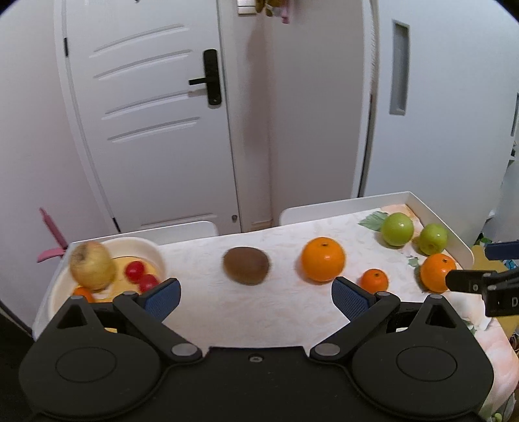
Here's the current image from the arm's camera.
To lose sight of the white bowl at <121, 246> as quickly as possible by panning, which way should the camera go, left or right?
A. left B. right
B. right
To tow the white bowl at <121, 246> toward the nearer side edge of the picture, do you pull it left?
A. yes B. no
A. yes
